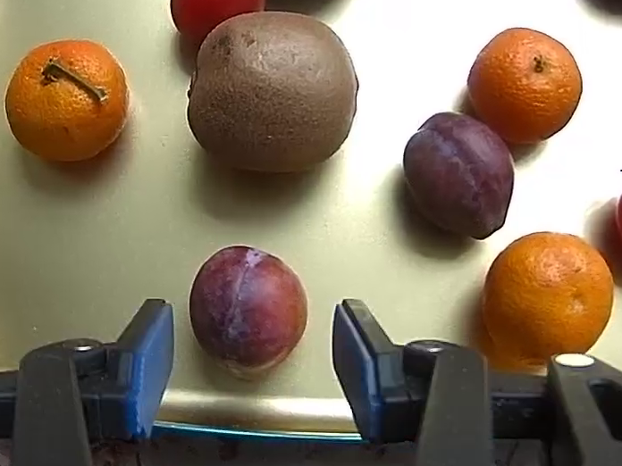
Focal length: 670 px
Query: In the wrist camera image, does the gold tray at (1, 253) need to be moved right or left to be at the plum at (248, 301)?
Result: right
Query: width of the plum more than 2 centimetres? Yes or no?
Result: yes
